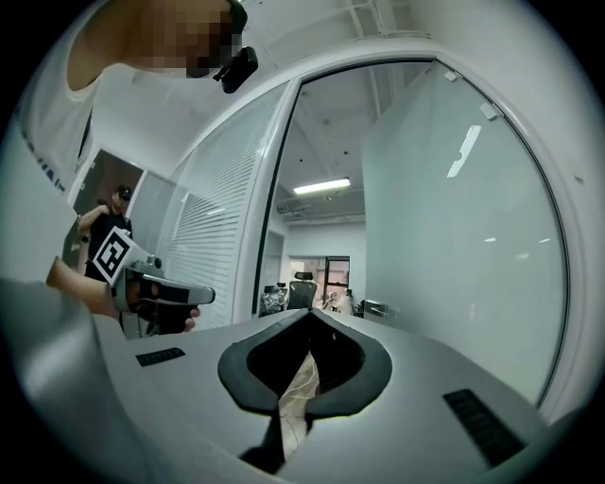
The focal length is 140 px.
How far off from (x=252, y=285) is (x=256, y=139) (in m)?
0.636

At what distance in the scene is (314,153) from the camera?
251.0 cm

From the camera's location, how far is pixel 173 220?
32.91 inches

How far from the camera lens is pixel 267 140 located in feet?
1.660

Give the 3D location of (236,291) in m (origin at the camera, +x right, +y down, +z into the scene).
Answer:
(-0.190, 0.145, 0.362)

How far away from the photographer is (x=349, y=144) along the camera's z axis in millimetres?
2175

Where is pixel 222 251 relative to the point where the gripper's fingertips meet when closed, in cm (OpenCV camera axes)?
(-27.9, -1.0, 34.6)

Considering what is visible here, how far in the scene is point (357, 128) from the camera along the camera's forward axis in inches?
72.52

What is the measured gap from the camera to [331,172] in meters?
2.894

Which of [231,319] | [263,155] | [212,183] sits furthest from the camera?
[212,183]

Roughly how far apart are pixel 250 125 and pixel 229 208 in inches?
23.06

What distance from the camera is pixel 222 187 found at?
1.911 feet

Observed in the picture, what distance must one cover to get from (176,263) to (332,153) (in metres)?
2.815

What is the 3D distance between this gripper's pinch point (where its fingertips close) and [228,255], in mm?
407

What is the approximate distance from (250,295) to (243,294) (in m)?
0.022

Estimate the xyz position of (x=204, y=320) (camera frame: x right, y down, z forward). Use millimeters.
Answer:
(-371, 301, 420)

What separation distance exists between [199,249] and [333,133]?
8.302 feet

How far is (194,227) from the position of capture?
0.622 m

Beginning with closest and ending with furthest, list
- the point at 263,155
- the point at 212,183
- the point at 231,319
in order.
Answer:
the point at 231,319, the point at 263,155, the point at 212,183

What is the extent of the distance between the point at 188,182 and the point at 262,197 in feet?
3.136

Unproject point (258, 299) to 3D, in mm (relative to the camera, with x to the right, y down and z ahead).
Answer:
(-137, 175, 390)

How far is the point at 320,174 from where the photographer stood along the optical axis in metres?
2.998

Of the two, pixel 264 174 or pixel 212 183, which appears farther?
pixel 212 183

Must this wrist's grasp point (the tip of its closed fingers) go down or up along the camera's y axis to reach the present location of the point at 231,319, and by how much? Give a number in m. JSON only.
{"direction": "down", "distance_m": 0.176}

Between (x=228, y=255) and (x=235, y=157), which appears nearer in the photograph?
(x=228, y=255)
